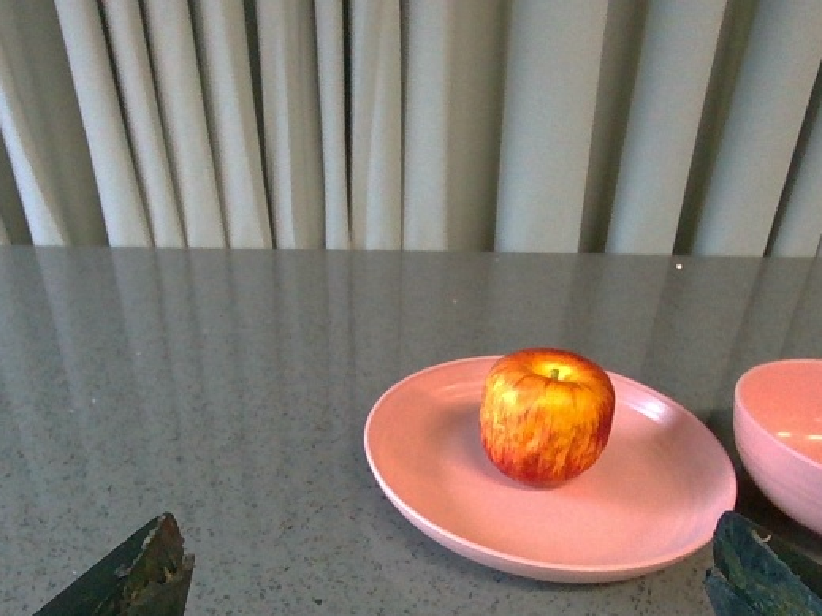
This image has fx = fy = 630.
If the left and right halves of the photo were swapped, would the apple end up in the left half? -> Yes.
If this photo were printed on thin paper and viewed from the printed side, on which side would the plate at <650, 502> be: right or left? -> Right.
